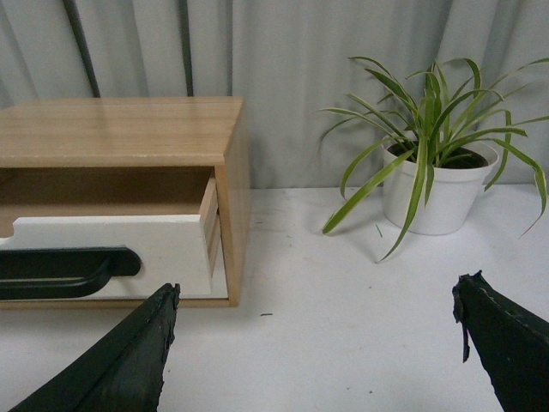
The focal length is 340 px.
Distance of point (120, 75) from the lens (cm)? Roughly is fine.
~58 centimetres.
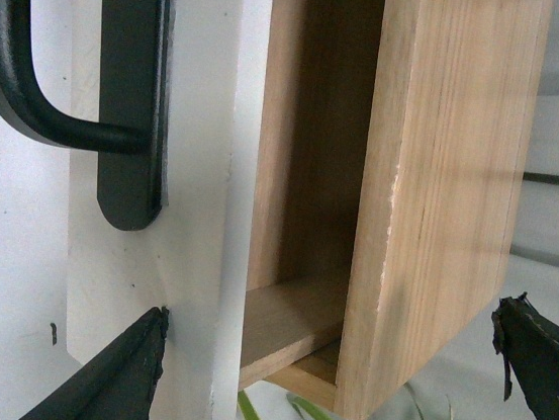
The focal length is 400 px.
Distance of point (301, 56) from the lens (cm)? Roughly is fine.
~21 centimetres.
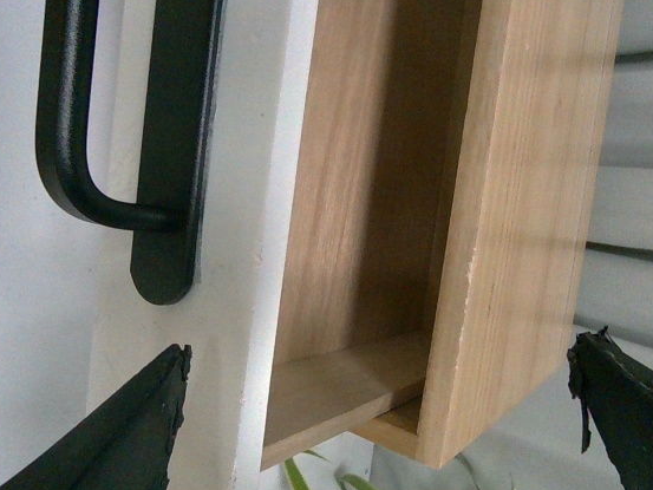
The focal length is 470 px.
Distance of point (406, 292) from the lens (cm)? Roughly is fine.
~31 centimetres.
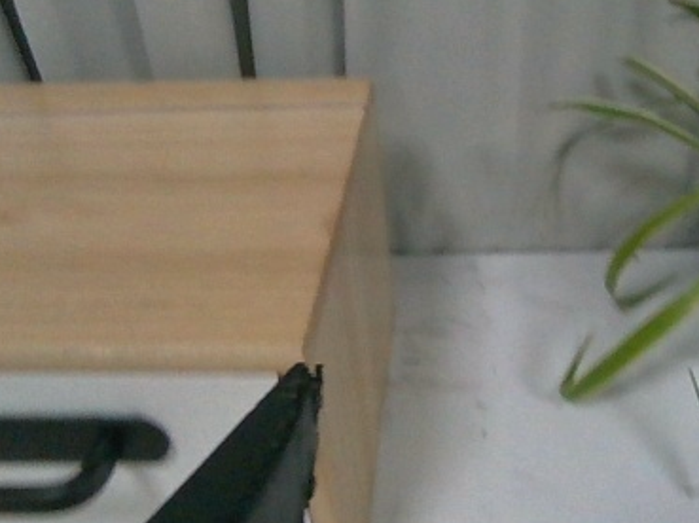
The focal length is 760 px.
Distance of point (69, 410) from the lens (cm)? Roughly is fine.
~33 centimetres.
